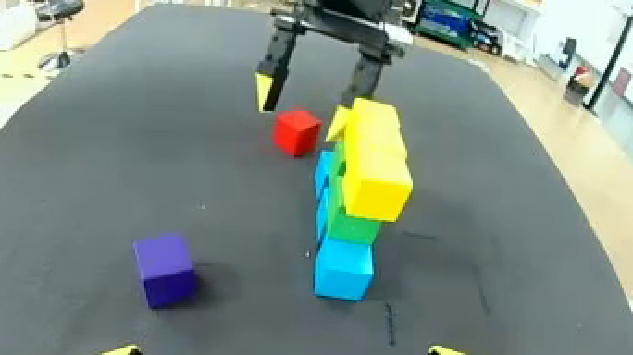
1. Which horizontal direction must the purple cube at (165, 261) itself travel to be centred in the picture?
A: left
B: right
B
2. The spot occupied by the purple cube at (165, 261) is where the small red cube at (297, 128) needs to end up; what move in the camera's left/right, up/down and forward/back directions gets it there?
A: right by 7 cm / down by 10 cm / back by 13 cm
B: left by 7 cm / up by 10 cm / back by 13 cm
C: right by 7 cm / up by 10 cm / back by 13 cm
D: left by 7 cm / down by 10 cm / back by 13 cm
D
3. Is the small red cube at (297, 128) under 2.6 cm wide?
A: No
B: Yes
A
